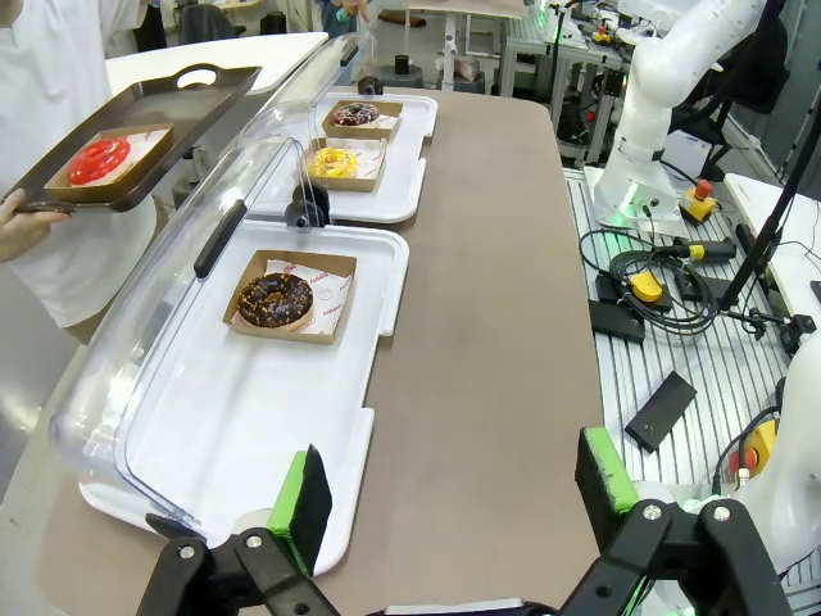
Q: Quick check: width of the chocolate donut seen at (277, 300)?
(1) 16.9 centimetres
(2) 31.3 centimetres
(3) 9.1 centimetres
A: 3
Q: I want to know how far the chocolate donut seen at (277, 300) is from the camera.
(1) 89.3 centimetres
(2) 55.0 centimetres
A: 2
